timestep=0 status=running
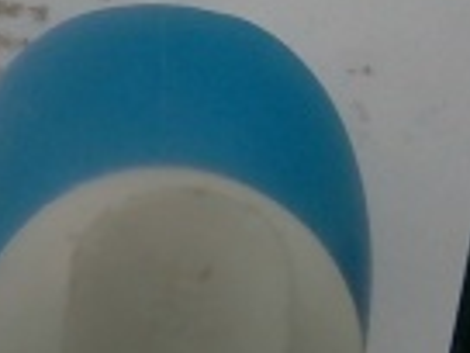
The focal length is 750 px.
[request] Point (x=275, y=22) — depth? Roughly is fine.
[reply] about 252 mm
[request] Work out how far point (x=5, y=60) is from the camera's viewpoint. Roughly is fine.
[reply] about 239 mm
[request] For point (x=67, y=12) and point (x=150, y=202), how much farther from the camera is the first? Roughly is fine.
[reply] about 189 mm
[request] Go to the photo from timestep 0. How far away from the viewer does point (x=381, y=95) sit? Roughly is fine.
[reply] about 259 mm
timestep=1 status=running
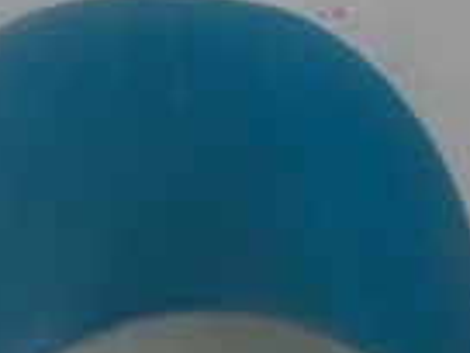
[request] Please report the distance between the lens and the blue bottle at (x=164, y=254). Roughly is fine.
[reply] about 78 mm
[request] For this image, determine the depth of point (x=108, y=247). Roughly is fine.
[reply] about 77 mm
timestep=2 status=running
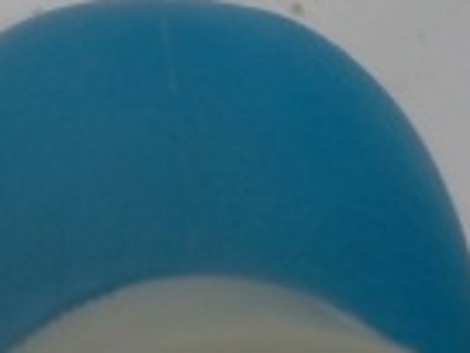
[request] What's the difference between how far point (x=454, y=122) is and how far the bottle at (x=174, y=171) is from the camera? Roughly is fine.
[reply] about 292 mm
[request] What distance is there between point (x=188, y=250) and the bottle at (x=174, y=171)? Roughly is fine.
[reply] about 10 mm
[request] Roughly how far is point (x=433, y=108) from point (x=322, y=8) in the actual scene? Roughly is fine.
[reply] about 68 mm
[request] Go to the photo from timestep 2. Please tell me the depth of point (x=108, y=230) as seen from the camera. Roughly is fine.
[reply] about 80 mm
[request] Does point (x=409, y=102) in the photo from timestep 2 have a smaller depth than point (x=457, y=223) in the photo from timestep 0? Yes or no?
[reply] no
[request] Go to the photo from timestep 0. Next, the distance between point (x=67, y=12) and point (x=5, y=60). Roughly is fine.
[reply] about 26 mm
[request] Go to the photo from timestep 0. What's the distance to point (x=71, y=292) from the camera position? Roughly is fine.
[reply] about 54 mm
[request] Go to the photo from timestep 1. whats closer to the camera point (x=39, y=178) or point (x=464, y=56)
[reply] point (x=39, y=178)
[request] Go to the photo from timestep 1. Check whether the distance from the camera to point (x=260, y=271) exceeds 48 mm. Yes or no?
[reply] yes
